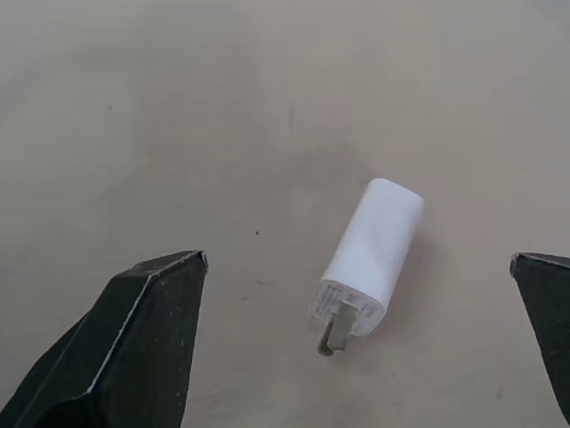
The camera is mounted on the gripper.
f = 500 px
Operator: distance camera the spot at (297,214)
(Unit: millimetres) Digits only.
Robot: 158
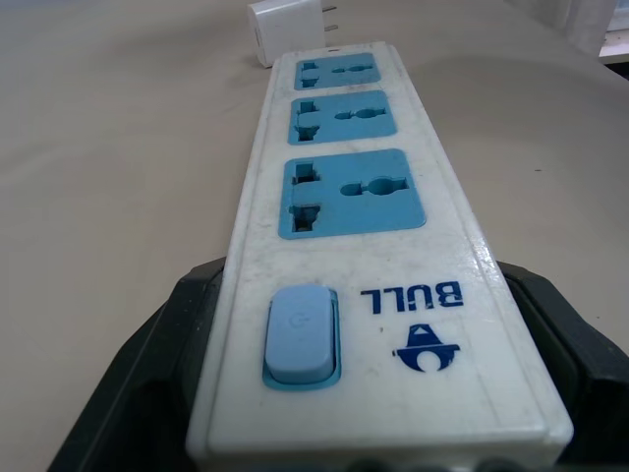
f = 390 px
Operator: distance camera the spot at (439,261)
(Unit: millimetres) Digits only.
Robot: 73
